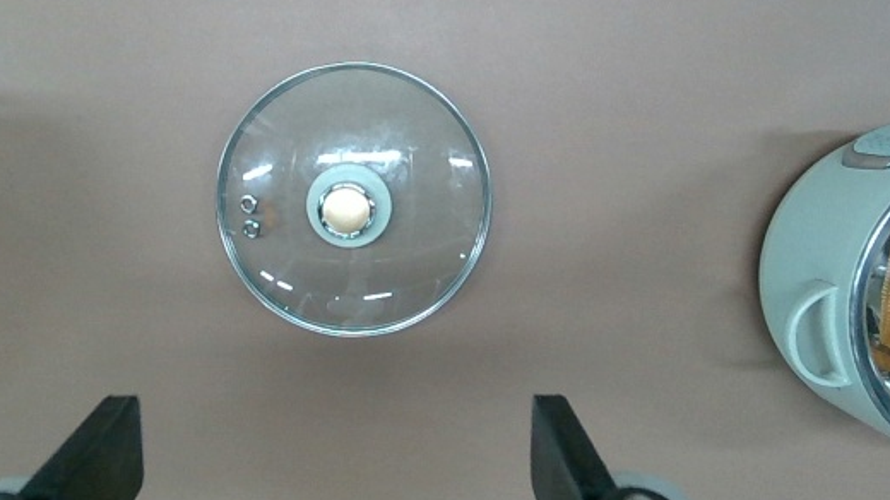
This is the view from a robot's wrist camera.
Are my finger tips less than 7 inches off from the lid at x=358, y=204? Nope
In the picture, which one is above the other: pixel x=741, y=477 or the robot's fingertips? The robot's fingertips
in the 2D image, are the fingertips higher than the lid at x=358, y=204 Nope
